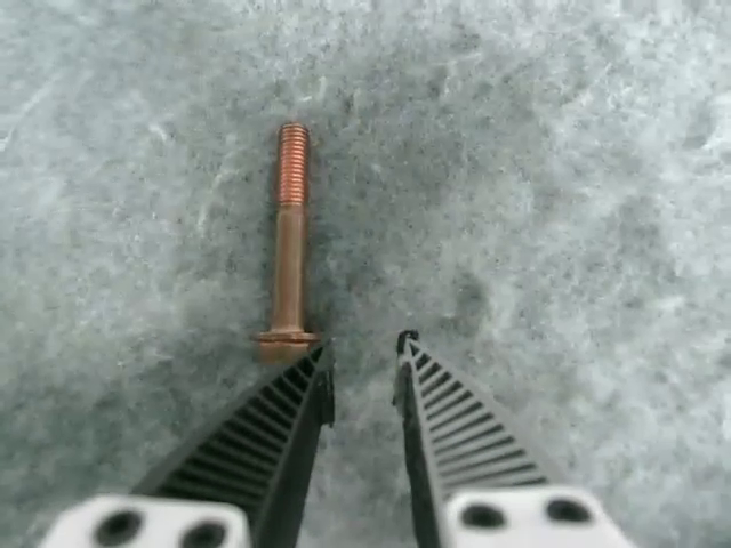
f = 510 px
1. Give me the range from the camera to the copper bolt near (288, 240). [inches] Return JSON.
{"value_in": 6.1}
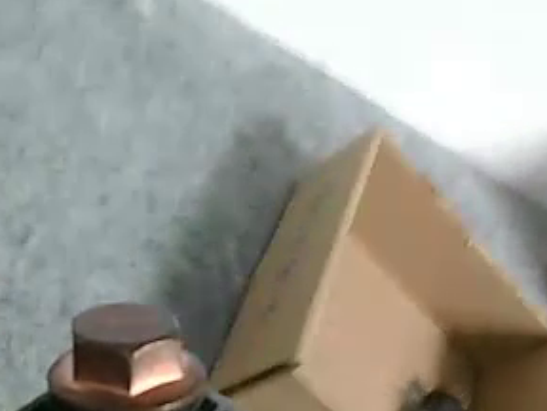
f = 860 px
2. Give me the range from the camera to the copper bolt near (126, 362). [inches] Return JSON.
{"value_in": 4.3}
